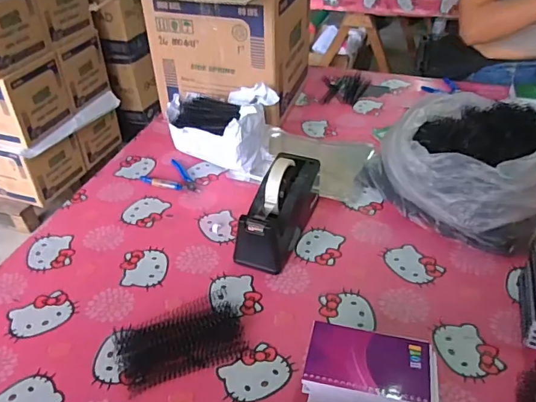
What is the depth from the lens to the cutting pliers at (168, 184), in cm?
88.3
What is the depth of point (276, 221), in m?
0.70
